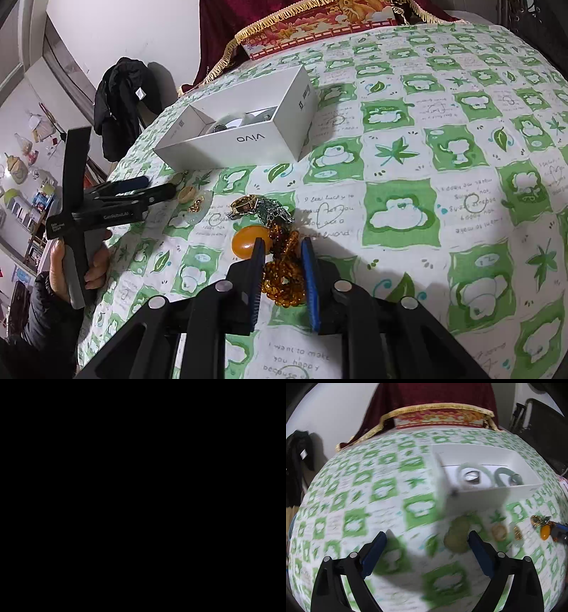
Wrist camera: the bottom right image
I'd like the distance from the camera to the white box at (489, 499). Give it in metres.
0.110 metres.
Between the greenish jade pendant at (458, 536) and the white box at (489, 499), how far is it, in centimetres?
5.5 centimetres.
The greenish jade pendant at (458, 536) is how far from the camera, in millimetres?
113 millimetres.
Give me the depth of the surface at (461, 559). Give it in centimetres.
9.7 centimetres.
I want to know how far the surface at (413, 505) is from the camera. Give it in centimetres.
13.5 centimetres.
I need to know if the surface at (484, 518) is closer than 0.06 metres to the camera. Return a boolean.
False
